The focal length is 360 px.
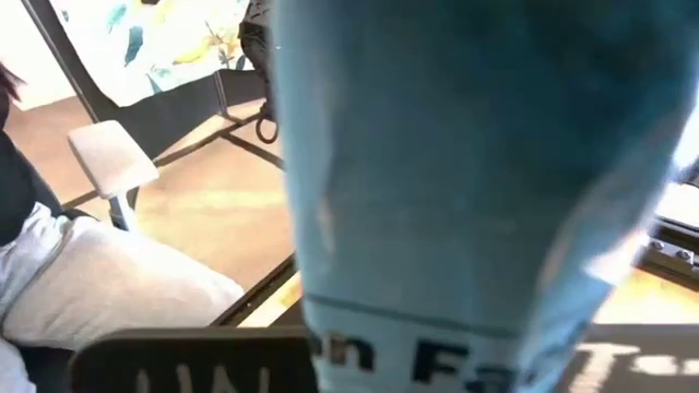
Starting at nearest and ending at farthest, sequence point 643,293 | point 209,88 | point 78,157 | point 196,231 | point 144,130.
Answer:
1. point 643,293
2. point 78,157
3. point 196,231
4. point 144,130
5. point 209,88

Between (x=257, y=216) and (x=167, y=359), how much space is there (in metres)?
1.659

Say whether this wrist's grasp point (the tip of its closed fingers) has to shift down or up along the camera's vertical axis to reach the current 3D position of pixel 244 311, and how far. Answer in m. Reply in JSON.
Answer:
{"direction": "down", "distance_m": 0.084}

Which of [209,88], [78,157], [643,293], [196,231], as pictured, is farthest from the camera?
[209,88]

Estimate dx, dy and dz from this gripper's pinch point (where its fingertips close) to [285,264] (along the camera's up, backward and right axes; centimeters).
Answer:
(-5.0, -24.6, -7.3)

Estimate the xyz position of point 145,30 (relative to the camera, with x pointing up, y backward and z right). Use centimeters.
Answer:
(82.8, -174.2, -100.2)

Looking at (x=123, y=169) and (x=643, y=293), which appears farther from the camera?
(x=123, y=169)

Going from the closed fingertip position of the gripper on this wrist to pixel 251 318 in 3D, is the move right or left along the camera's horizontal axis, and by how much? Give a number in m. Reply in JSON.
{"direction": "left", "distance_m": 0.095}

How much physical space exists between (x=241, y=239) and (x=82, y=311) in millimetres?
980

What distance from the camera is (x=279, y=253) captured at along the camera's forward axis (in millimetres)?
1460

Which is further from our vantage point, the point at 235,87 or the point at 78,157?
the point at 235,87

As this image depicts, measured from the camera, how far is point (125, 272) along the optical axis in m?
0.577

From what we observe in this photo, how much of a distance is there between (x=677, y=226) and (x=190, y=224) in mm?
1642

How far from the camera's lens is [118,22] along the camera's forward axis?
1623mm

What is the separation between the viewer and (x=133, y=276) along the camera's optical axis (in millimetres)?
575

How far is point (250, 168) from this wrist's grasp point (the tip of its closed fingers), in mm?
1920

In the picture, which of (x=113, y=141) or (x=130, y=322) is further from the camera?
(x=113, y=141)

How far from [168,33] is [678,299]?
7.230 feet

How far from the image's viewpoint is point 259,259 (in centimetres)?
144.2

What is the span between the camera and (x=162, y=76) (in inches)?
73.92

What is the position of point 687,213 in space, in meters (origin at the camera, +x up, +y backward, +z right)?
(-0.019, -0.395, 0.383)

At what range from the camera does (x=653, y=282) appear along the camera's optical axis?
12.85 inches

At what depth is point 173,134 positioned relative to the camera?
6.866 ft

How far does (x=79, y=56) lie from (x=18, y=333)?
1476 mm

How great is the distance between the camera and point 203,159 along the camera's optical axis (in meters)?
2.024

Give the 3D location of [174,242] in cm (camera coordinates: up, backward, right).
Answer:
(-20.0, -152.4, -74.9)

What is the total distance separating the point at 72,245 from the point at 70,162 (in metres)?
1.804
